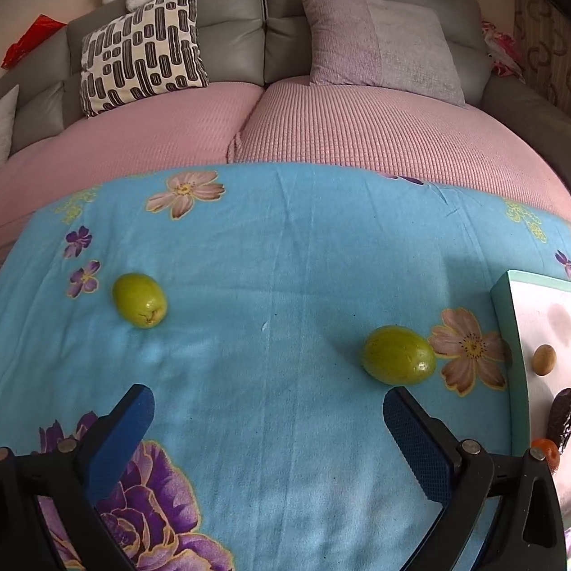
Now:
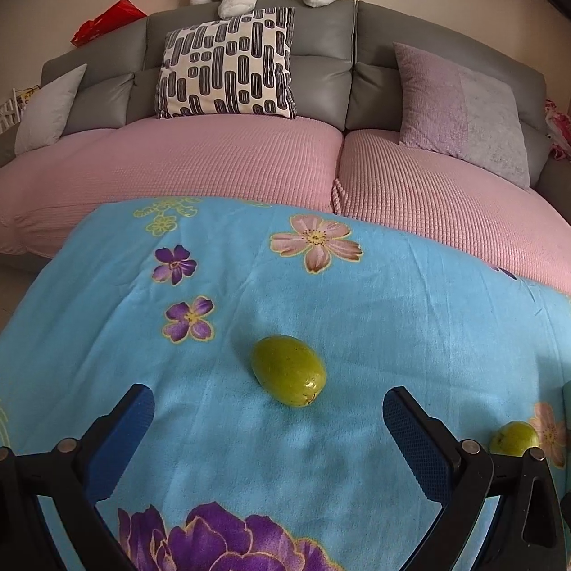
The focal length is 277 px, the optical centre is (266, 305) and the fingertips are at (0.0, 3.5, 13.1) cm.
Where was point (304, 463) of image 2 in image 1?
[153, 375]
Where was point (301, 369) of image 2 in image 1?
[136, 294]
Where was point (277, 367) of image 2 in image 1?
[121, 296]
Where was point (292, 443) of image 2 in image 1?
[144, 359]
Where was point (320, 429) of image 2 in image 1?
[166, 345]
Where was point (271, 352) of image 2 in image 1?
[118, 286]
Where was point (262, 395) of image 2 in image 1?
[126, 324]
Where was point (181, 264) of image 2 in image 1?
[82, 240]
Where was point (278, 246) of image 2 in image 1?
[152, 205]
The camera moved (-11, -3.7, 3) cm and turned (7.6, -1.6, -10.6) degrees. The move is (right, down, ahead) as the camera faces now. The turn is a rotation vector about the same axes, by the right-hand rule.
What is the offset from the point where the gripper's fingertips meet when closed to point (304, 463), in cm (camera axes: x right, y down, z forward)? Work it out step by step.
Same point in image 1: (153, 375)
Lens distortion: too large to triangulate
Depth by eye ≈ 14.6 cm
Right of the camera ≈ 2.3 cm
Down from the camera ≈ 9.5 cm
From the fingertips = (right, down, depth) − fingertips = (2.3, 9.5, 14.6) − (0.0, 3.5, 13.1) = (2.3, 6.0, 1.5) cm
Between the fingers? no
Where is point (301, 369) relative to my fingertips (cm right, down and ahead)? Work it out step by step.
Same point in image 1: (136, 294)
Lens distortion: too large to triangulate
Depth by eye ≈ 15.8 cm
Right of the camera = (x − centre x) × depth / focal length = (301 − 266) × 15.8 / 277 = 2.0 cm
Down from the camera = (y − centre y) × depth / focal length = (369 − 305) × 15.8 / 277 = 3.7 cm
From the fingertips = (right, down, depth) − fingertips = (2.0, 3.7, 15.8) − (0.0, 3.5, 13.1) = (2.0, 0.2, 2.7) cm
Between the fingers? no
